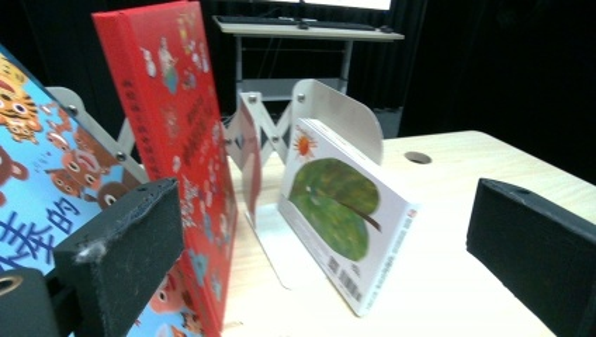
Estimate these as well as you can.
Depth-wise, the green leaf cover at 343,211 or pixel 520,160: which comes first? Use a full sentence.
The nearer to the camera, of the green leaf cover at 343,211 and pixel 520,160, is the green leaf cover at 343,211.
Estimate the distance from the camera to pixel 70,97. Tell me briefly.
The picture puts pixel 70,97 at a depth of 269 mm.
Depth to pixel 539,124, please. Use a full sentence.
Relative to the camera, pixel 539,124 sits at a depth of 1332 mm.
What's the camera's distance to pixel 474,266? Tell me briefly.
Pixel 474,266 lies at roughly 349 mm from the camera.
I want to know how far pixel 432,87 is from the camera. Use a full sentence.
The estimated depth of pixel 432,87 from the camera is 1623 mm.
Is pixel 532,55 farther from the camera than pixel 463,139, or is it the other way around? Use a full sentence.
Comparing pixel 532,55 with pixel 463,139, the object at greater depth is pixel 532,55.
